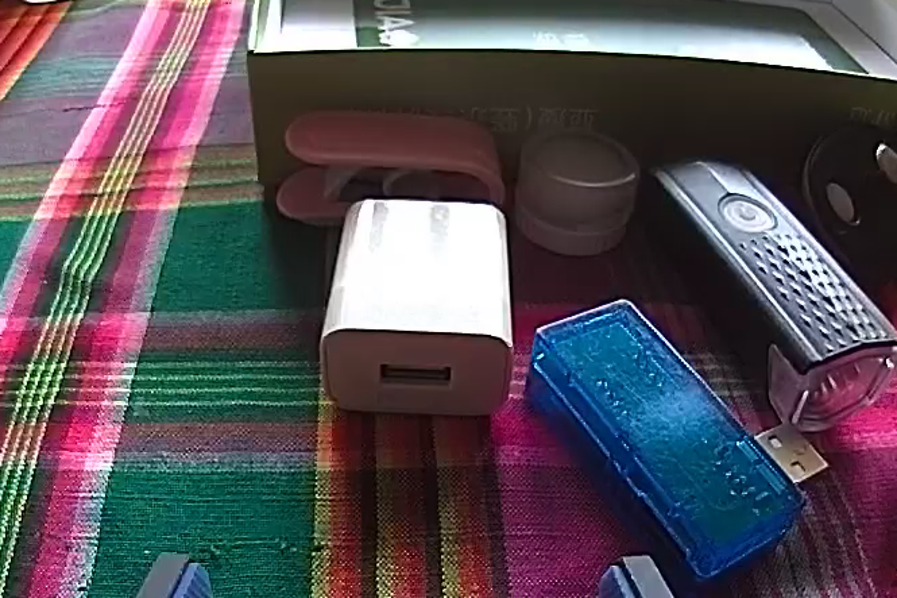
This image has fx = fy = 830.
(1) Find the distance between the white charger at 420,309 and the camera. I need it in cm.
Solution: 14.2cm from the camera.
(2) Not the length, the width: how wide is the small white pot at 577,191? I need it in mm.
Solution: Best guess: 27mm.
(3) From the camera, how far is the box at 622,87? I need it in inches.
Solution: 7.2in.
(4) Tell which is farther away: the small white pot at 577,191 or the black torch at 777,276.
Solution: The small white pot, it's more distant.
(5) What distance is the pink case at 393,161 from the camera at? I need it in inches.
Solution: 6.8in or so.
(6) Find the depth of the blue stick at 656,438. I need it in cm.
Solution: The blue stick at 656,438 sits about 13.1cm away.
